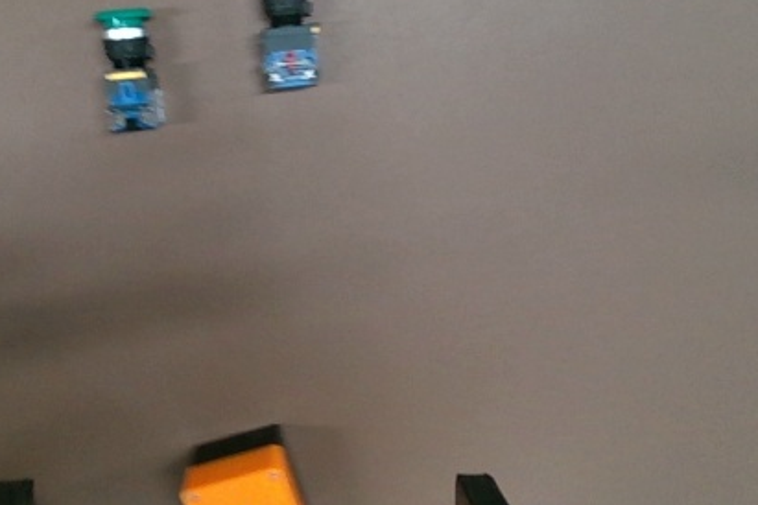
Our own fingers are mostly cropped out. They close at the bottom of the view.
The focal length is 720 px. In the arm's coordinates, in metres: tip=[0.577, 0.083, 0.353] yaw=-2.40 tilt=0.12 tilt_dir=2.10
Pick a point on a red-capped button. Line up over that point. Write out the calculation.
Red-capped button: pixel (288, 15)
Going straight down, the gripper lands at: (286, 197)
Gap right in the picture ≈ 0.002 m
Gap up in the picture ≈ 0.124 m
Picture right, in the arm's axes = (cos(yaw), sin(yaw)) = (cos(-2.40), sin(-2.40)) = (-0.737, -0.675)
Picture up, in the arm's axes = (-sin(yaw), cos(yaw)) = (0.675, -0.737)
Move = gap right × picture right + gap up × picture up = 0.002 × (-0.737, -0.675) + 0.124 × (0.675, -0.737) = (0.082, -0.093) m
Target = tip + move = (0.577, 0.083) + (0.082, -0.093) = (0.659, -0.010) m
Length of the move = √(0.082² + (-0.093)²) = 0.124 m
Already lined up (within 0.02 m)? 0.124 ≥ 0.02, so no
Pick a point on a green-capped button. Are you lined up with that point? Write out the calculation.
Green-capped button: pixel (128, 59)
Going straight down, the gripper lands at: (286, 197)
Gap right in the picture ≈ -0.101 m
Gap up in the picture ≈ 0.097 m
Picture right, in the arm's axes = (cos(yaw), sin(yaw)) = (cos(-2.40), sin(-2.40)) = (-0.737, -0.675)
Picture up, in the arm's axes = (-sin(yaw), cos(yaw)) = (0.675, -0.737)
Move = gap right × picture right + gap up × picture up = -0.101 × (-0.737, -0.675) + 0.097 × (0.675, -0.737) = (0.140, -0.003) m
Target = tip + move = (0.577, 0.083) + (0.140, -0.003) = (0.717, 0.080) m
Length of the move = √(0.140² + (-0.003)²) = 0.140 m
Lined up (within 0.02 m)? 0.140 ≥ 0.02, so no
